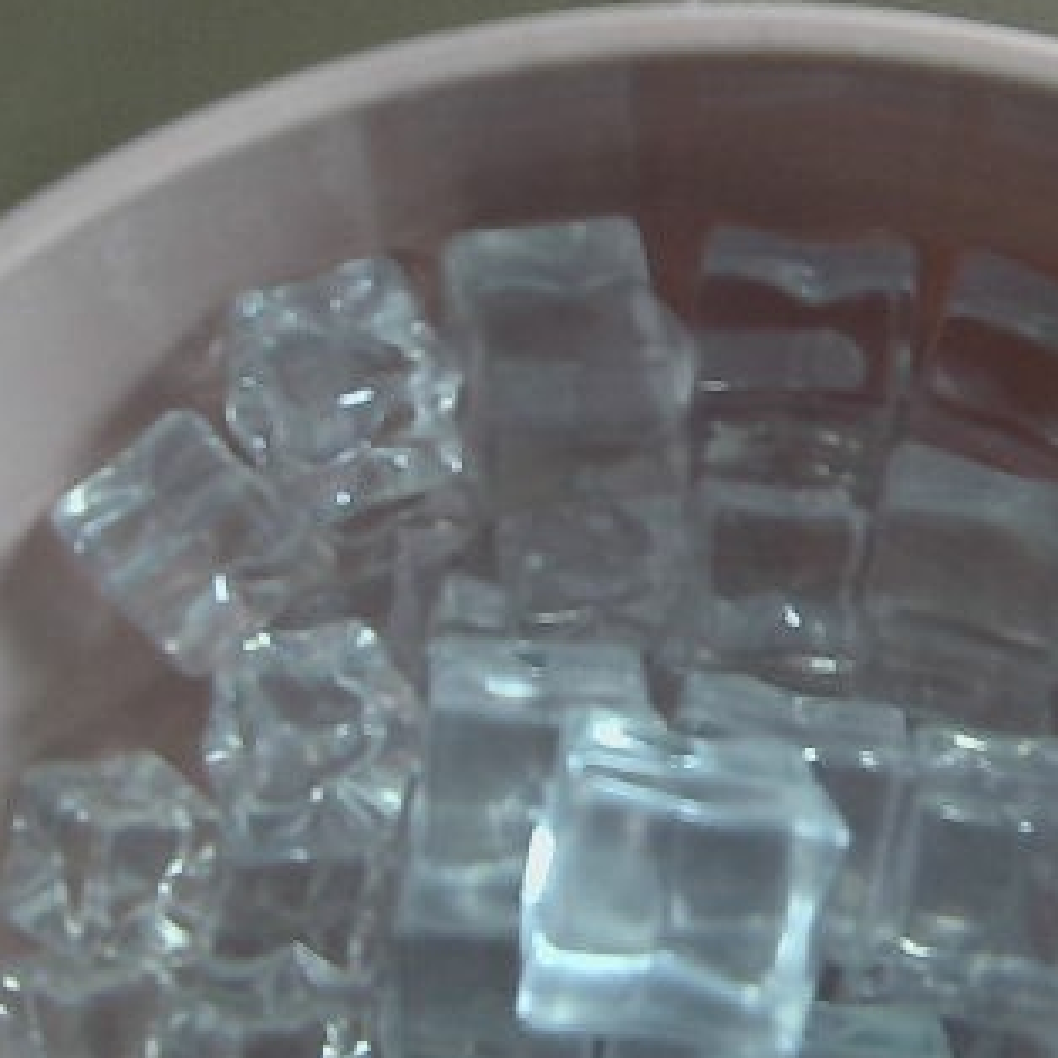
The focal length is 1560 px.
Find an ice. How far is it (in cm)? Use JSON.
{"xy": [682, 854], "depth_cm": 14.5}
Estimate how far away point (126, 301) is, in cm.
13.4
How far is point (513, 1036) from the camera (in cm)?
16.3
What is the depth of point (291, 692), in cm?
16.4
